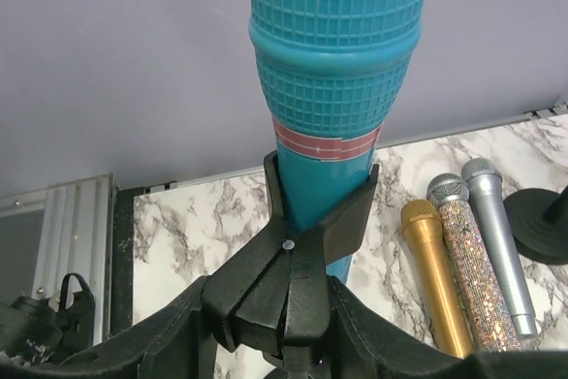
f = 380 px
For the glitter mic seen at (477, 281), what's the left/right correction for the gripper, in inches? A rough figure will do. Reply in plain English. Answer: The lateral shift required before the jaws line up with the glitter mic seen at (477, 281) is 8in to the right.
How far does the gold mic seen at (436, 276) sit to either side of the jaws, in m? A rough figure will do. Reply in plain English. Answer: The lateral offset of the gold mic seen at (436, 276) from the gripper fingertips is 0.17m to the right.
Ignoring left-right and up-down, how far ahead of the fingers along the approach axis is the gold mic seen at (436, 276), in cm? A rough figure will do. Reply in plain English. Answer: The approach-axis offset between the TCP and the gold mic seen at (436, 276) is 15cm.
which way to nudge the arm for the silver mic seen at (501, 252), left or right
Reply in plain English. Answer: From the hand's current position, the silver mic seen at (501, 252) is to the right.
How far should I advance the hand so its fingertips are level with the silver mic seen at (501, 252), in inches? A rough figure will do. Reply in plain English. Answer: Along the tool axis, the silver mic seen at (501, 252) sits beyond the tool tip by 7in.
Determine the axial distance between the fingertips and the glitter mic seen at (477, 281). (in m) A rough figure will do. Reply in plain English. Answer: Looking down the gripper's axis, the fingertips are behind the glitter mic seen at (477, 281) by 0.14m.
